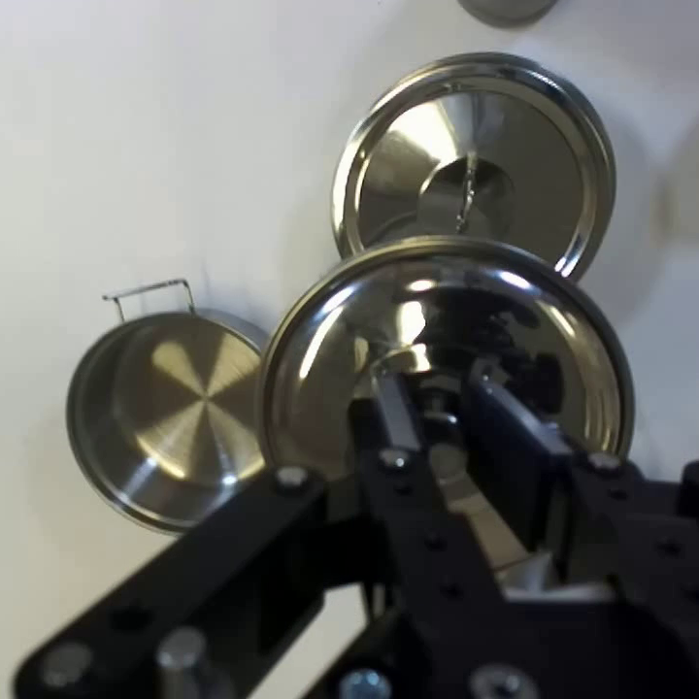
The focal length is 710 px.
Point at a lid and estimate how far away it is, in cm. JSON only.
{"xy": [478, 158], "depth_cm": 25.2}
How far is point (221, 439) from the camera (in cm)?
33.0
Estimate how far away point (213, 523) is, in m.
0.109
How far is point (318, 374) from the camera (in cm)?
19.0
